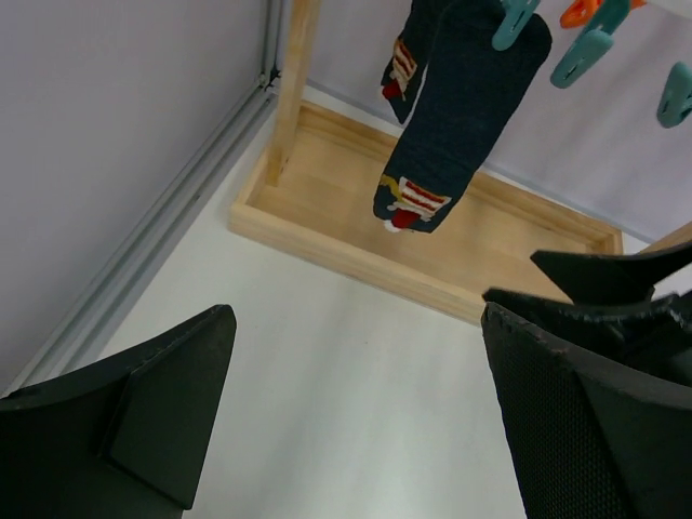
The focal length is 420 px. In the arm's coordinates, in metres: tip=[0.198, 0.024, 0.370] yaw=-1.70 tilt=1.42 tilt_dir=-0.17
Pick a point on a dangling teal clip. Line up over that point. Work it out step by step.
Dangling teal clip: at (510, 32)
Where the gripper would land: (268, 448)
Error right in the picture ~ 0.097 m
Error up in the picture ~ 0.198 m
Picture right, in the arm's axes = (cos(yaw), sin(yaw)) = (cos(-1.70), sin(-1.70)) = (-0.129, -0.992)
Picture up, in the arm's axes = (-sin(yaw), cos(yaw)) = (0.992, -0.129)
Move = error right * picture right + error up * picture up = 0.097 * (-0.129, -0.992) + 0.198 * (0.992, -0.129) = (0.184, -0.122) m
Goal = tip + move = (0.198, 0.024) + (0.184, -0.122) = (0.382, -0.098) m
Distance to move = sqrt(0.184**2 + (-0.122)**2) = 0.221 m
Lined up to begin with (within 0.02 m)? 0.221 >= 0.02, so no
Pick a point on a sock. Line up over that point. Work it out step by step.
Sock: at (477, 83)
Where the gripper would land: (268, 448)
Error right in the picture ~ 0.097 m
Error up in the picture ~ 0.204 m
Picture right, in the arm's axes = (cos(yaw), sin(yaw)) = (cos(-1.70), sin(-1.70)) = (-0.129, -0.992)
Picture up, in the arm's axes = (-sin(yaw), cos(yaw)) = (0.992, -0.129)
Move = error right * picture right + error up * picture up = 0.097 * (-0.129, -0.992) + 0.204 * (0.992, -0.129) = (0.190, -0.123) m
Goal = tip + move = (0.198, 0.024) + (0.190, -0.123) = (0.388, -0.099) m
Distance to move = sqrt(0.190**2 + (-0.123)**2) = 0.226 m
Lined up to begin with (within 0.02 m)? 0.226 >= 0.02, so no
